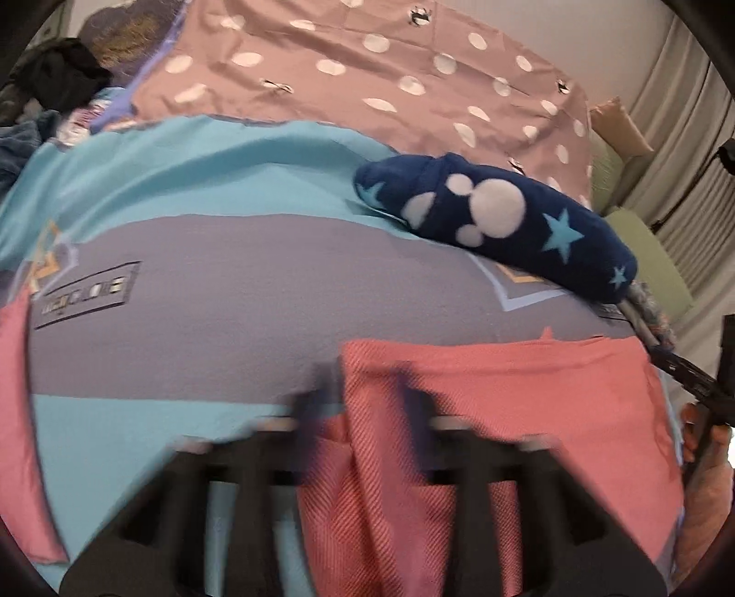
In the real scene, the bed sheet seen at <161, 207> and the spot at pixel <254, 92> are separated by 0.331 m, point to point.
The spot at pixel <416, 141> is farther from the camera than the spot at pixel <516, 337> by 0.252 m.
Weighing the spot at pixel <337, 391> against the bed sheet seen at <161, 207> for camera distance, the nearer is the spot at pixel <337, 391>.
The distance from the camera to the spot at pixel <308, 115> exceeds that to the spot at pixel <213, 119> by 0.068 m.
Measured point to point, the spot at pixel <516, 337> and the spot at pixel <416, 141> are 0.391 m apart.
